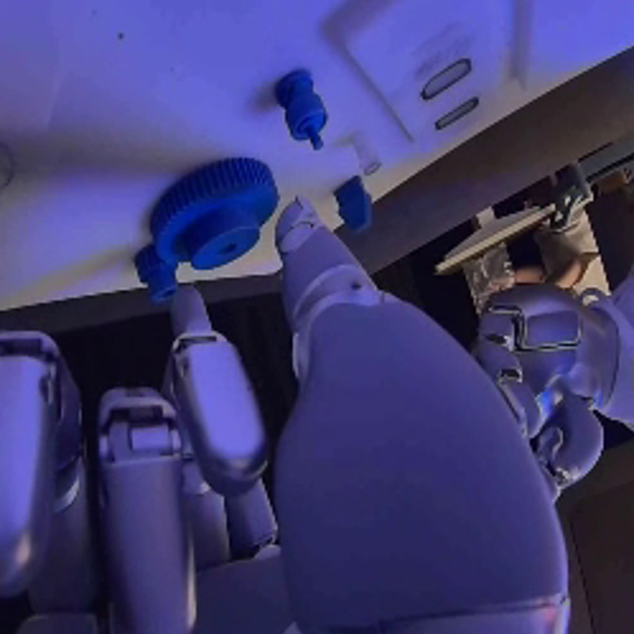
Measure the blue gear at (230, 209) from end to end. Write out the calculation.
True size ≈ 5.5 cm
Edge pixels: (153, 235), (276, 194)
Apparent size = sqrt((276 - 153)^2 + (235 - 194)^2) = 130 px
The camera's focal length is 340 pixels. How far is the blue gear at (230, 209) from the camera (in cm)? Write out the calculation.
Depth = focal length * true size / apparent size = 340 * 5.5 / 130 = 14.4 cm
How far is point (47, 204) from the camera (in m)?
0.096
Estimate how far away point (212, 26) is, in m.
0.069
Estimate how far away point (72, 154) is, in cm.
8.4
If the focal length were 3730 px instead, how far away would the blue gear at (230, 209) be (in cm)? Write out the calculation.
Depth = focal length * true size / apparent size = 3730 * 5.5 / 130 = 157.8 cm
